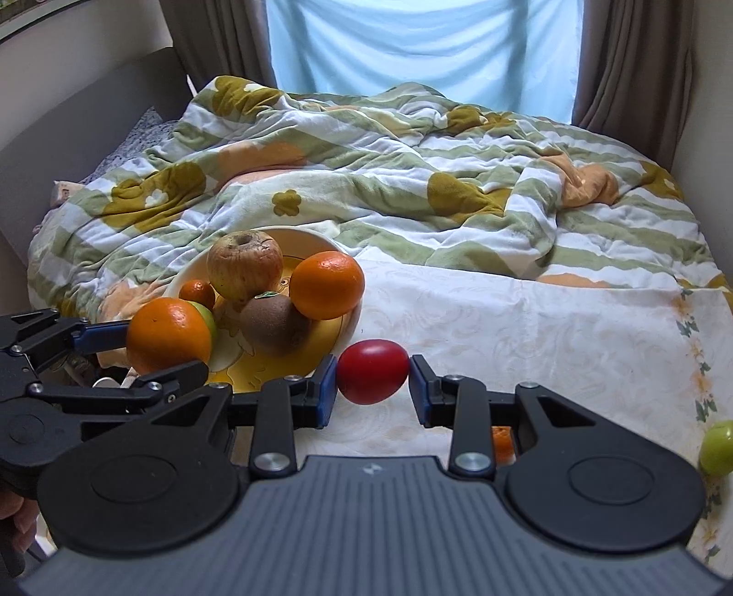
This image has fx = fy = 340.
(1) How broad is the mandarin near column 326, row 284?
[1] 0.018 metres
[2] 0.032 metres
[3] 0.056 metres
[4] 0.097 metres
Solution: [3] 0.056 metres
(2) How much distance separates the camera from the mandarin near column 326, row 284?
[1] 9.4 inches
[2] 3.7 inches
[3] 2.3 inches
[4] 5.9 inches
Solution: [1] 9.4 inches
